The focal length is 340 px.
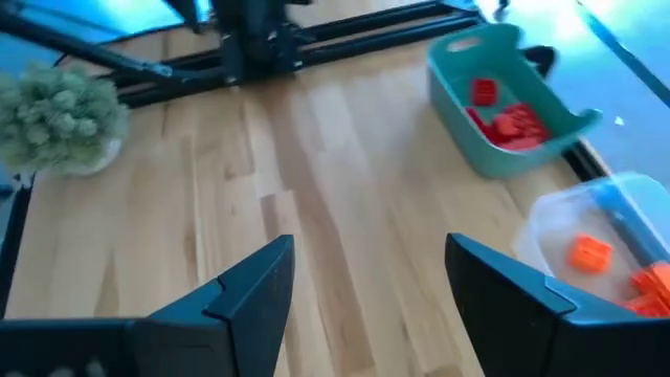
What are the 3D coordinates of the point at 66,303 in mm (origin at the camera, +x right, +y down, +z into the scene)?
(-328, 135, 401)

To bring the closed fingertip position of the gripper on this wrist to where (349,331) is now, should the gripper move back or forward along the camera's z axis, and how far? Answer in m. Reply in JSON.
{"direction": "forward", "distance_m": 0.259}

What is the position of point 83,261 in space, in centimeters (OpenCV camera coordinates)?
(-32.7, 9.0, 42.6)

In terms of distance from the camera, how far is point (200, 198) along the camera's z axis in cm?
46.0

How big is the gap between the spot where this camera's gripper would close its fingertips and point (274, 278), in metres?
0.038

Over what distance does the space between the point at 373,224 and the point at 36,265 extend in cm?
43.0

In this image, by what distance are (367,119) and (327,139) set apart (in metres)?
0.069

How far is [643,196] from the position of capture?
39.4cm

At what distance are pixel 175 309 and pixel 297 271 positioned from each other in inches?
13.81

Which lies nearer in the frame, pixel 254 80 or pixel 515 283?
pixel 515 283

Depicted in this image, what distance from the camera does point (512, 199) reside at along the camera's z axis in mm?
433

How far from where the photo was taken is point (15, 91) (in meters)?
0.377

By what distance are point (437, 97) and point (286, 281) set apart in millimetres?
440

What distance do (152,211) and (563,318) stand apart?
49.4 centimetres

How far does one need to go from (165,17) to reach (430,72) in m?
0.531

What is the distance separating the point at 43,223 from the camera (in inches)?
17.94

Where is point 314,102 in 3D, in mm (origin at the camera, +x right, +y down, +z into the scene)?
(-42, -137, 532)

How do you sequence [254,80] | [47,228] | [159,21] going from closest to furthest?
[47,228], [254,80], [159,21]

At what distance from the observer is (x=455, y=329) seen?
0.363 m

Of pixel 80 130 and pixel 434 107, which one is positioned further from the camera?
pixel 434 107

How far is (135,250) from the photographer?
16.89 inches

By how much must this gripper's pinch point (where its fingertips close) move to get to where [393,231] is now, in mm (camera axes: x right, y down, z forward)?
(53, 33, 312)

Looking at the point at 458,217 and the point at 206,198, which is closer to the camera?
the point at 458,217

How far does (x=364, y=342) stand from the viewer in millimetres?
362

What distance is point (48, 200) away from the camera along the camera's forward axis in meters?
0.474

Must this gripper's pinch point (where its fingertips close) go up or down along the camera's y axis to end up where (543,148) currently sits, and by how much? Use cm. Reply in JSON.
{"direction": "up", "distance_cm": 6.6}

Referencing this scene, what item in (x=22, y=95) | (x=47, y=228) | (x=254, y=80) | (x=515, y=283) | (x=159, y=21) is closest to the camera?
(x=515, y=283)
